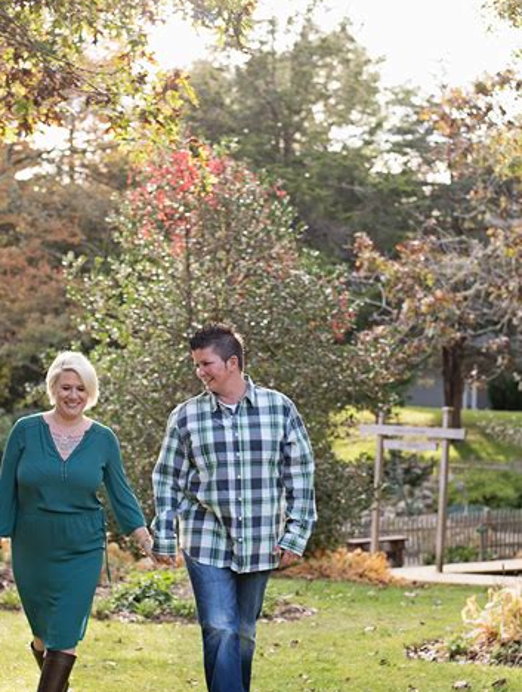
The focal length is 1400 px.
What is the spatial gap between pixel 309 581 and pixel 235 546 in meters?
8.83

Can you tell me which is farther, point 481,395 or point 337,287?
point 481,395

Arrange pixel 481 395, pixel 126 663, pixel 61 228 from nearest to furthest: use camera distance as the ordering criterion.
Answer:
pixel 126 663 < pixel 61 228 < pixel 481 395

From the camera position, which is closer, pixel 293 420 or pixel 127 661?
pixel 293 420

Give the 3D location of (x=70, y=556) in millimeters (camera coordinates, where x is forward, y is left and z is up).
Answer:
(6688, 918, -1014)

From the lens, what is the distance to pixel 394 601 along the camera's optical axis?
14.2 metres

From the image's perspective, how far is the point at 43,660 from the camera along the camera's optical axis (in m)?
6.83

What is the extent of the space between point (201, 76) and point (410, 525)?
16.4 m

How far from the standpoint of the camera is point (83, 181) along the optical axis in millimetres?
31393

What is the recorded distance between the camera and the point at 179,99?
8349 mm

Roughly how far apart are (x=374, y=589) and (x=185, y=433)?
346 inches

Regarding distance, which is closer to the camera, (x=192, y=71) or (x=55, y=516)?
(x=55, y=516)

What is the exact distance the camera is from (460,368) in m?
39.6

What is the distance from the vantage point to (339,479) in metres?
17.0

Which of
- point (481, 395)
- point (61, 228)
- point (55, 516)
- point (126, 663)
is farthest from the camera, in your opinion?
point (481, 395)

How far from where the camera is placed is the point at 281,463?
6834 mm

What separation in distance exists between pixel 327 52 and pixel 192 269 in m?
21.2

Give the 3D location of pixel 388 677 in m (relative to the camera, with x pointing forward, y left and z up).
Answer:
(9.35, -0.85, -2.23)

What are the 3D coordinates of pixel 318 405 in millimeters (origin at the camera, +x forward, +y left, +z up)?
(16819, -694, -721)

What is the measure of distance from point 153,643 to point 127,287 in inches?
275

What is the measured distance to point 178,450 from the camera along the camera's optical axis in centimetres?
675

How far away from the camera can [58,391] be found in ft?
22.0

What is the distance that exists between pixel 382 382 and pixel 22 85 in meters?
9.95
